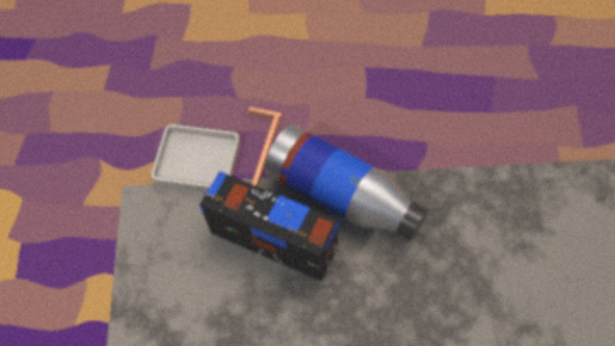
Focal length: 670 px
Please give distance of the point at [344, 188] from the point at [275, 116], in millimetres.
120

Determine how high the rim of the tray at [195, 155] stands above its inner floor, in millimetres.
10

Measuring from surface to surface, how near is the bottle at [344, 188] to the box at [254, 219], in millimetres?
18

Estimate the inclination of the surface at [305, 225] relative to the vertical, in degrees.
90

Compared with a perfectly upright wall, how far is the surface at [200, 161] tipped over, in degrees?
90

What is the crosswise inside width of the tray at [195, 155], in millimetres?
53

